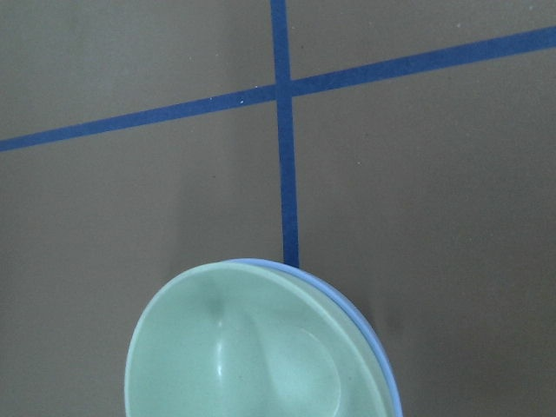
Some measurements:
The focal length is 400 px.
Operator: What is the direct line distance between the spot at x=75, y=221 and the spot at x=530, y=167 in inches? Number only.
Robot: 12.0
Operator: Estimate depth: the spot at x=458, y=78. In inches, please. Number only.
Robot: 8.1
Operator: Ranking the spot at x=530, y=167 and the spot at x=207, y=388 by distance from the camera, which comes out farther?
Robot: spot at x=207, y=388
